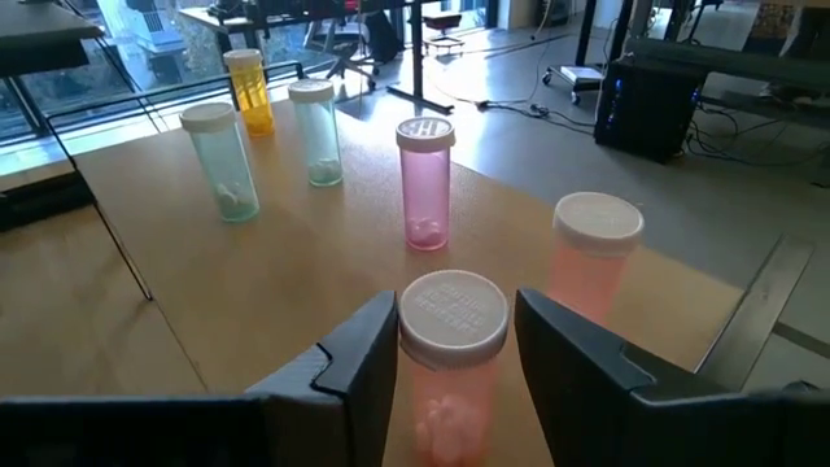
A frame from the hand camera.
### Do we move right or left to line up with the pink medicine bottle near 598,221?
right

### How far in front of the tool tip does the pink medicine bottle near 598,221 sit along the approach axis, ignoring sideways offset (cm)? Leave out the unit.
2.1

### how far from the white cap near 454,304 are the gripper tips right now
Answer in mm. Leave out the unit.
16

